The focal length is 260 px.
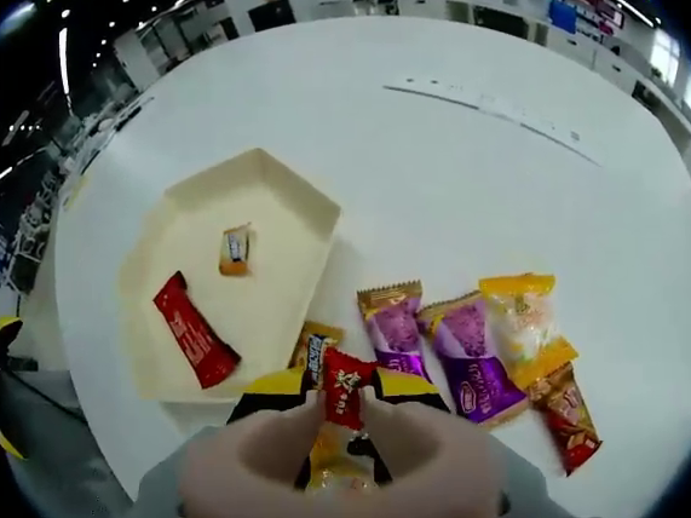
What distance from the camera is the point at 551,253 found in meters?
0.146

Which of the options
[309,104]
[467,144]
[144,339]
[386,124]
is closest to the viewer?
[144,339]

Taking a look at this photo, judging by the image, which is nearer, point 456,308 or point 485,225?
point 456,308

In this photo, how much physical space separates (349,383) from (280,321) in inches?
2.31

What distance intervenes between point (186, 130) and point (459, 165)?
1.399ft

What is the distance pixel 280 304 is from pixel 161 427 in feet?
0.507

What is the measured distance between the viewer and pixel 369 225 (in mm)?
182

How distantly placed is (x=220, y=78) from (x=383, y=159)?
0.560 metres

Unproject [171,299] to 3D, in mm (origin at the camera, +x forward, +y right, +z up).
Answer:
(163, -133, -31)

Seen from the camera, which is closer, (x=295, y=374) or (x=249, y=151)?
(x=295, y=374)

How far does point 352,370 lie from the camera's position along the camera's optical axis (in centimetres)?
12.6

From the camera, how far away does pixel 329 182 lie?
0.209 metres

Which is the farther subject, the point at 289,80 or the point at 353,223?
the point at 289,80

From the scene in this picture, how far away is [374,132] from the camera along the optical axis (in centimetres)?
23.2

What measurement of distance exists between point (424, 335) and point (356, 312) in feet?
0.143

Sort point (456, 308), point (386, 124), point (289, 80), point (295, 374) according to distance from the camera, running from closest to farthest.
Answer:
point (295, 374), point (456, 308), point (386, 124), point (289, 80)

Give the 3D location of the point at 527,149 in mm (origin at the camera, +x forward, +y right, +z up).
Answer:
(194, 184, 110)

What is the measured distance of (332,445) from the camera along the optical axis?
0.367ft

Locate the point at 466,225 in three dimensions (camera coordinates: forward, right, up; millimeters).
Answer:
(169, 87, 24)

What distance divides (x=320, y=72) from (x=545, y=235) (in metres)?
0.394

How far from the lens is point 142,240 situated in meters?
0.190

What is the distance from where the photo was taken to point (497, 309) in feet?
0.407

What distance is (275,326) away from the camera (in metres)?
0.154
